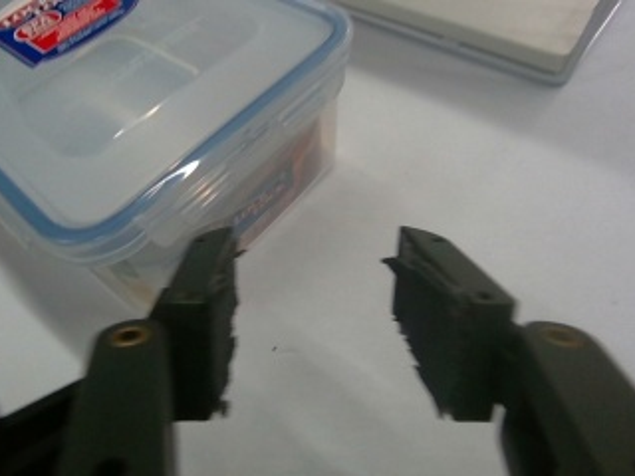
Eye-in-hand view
What's the z-distance of the surface at <102, 395> from the camera, in inches? Answer in JSON.
=> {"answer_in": 2.1}
Looking at this photo, is the surface at <177, 151> or the surface at <572, 72> farther from where the picture was taken? Answer in JSON.
=> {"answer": "surface at <572, 72>"}
Is the separation between the surface at <378, 102> and the camera under 4.6 inches? Answer in JSON.
=> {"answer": false}
How far is the surface at <378, 102> to the surface at <320, 316>, in inches? Answer in JSON.
=> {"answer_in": 4.7}
How far from the camera would you say the surface at <300, 381> is, in inches? Answer in JSON.
=> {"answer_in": 6.0}
Range to the surface at <104, 324>, in inches? Answer in JSON.
=> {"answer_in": 6.5}
How far from the surface at <572, 72> is the surface at <177, 151>, in inches? Answer in JSON.
=> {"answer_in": 7.7}
Measure how far the surface at <104, 324> and the surface at <102, 395> are from each other. I need it in inches. Answer in JSON.
=> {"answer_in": 5.0}
